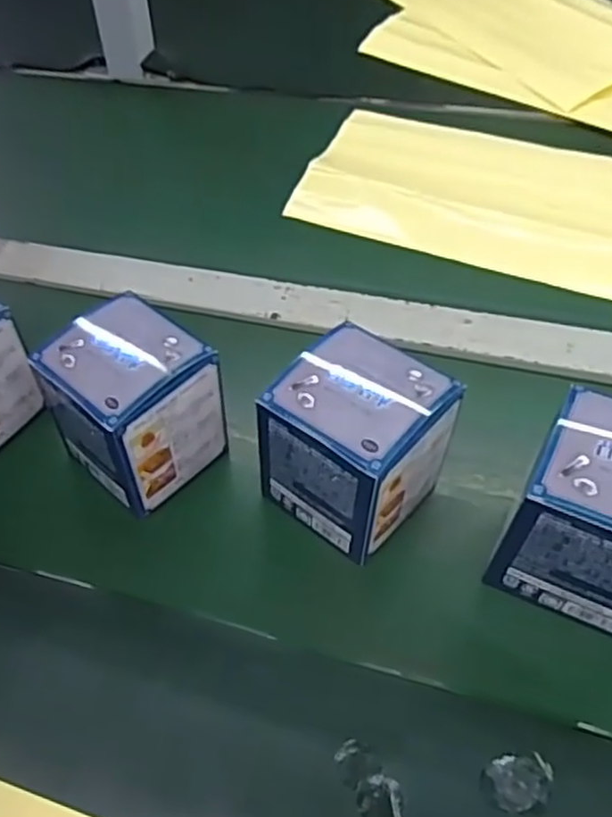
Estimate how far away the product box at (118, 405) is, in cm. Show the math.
Endpoints: (74, 319), (199, 473)
Physical span ≈ 12.4 cm
Apparent span = √((199 − 74)² + (473 − 319)²) = 198 px
Focal length ≈ 690 px
Distance from the camera = focal length × physical span ÷ apparent span = 690 × 12.4 ÷ 198 = 43.2 cm
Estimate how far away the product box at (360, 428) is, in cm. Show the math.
Endpoints: (415, 358), (296, 520)
Physical span ≈ 11.6 cm
Apparent span = √((415 − 296)² + (520 − 358)²) = 201 px
Distance from the camera = focal length × physical span ÷ apparent span = 690 × 11.6 ÷ 201 = 39.8 cm
